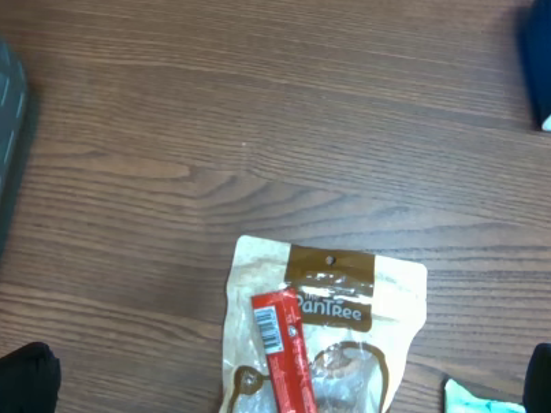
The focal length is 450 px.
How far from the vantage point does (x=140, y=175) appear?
377 millimetres

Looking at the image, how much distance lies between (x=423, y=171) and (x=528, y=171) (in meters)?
0.091

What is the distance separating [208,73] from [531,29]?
0.285 metres

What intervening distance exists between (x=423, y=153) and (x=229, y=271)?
0.192 m

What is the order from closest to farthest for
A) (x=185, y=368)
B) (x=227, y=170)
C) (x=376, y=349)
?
(x=376, y=349), (x=185, y=368), (x=227, y=170)

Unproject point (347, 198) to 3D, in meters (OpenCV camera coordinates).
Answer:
(0.061, -0.006, 0.372)

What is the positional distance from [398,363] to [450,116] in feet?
0.697

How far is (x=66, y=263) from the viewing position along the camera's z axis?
14.31 inches

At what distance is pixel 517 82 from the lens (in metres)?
0.390

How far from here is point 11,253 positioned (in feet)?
1.198

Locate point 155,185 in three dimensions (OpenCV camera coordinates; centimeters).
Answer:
(-10.1, -1.8, 37.5)

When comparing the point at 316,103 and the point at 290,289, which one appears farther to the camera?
the point at 316,103

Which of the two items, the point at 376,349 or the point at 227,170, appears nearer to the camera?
the point at 376,349

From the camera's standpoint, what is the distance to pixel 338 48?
1.305ft

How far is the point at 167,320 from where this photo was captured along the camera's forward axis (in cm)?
35.5

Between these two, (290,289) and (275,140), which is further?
(275,140)

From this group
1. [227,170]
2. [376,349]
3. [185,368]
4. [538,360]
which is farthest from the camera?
[227,170]

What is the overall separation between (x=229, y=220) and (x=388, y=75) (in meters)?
0.190

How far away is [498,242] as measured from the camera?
364 mm

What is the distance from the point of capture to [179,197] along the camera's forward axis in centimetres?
37.4

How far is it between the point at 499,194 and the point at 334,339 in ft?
0.619

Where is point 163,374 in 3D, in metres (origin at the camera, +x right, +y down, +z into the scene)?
(-0.088, 0.131, 0.347)

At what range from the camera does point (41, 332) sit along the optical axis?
1.160 ft
